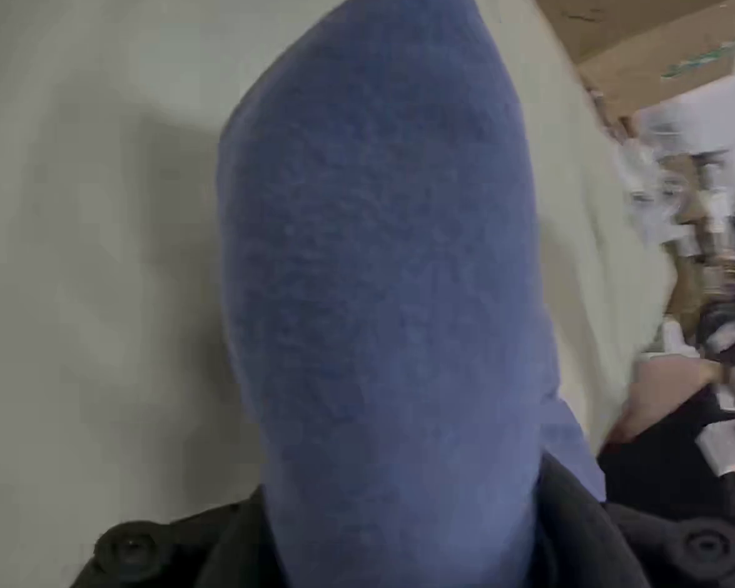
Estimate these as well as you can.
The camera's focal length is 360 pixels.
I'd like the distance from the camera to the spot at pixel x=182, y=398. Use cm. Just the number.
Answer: 10.2
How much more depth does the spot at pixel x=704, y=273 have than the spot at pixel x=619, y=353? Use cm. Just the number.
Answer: 89.5
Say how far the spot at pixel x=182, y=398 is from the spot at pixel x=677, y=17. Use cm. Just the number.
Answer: 97.0
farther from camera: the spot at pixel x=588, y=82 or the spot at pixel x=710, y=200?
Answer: spot at pixel x=710, y=200
